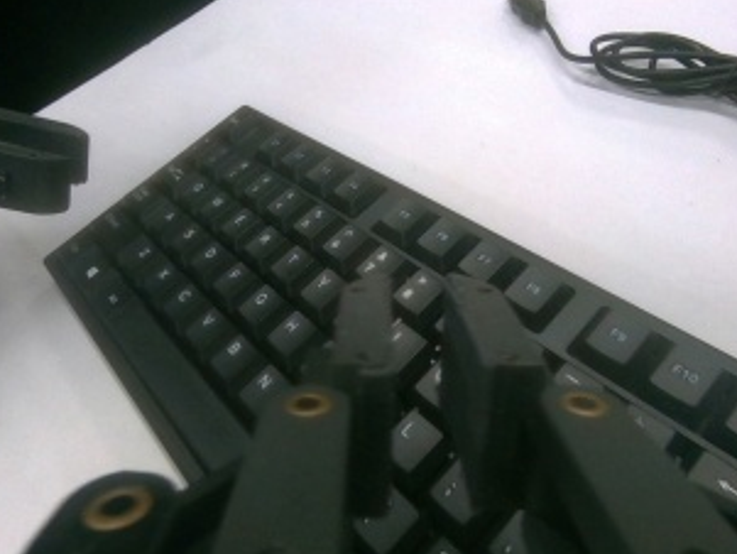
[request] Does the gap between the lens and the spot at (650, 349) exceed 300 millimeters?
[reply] no
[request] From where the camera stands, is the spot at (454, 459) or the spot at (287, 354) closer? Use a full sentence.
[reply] Comparing the spot at (454, 459) and the spot at (287, 354), the smaller distance from the camera belongs to the spot at (454, 459).
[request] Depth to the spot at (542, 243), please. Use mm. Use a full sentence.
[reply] The estimated depth of the spot at (542, 243) from the camera is 203 millimeters.
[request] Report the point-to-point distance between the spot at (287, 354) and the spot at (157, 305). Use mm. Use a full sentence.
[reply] Measured in 3D, the distance from the spot at (287, 354) to the spot at (157, 305) is 67 millimeters.
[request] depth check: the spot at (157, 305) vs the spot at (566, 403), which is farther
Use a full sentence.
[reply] Of the pair the spot at (157, 305) and the spot at (566, 403), the one farther out is the spot at (157, 305).
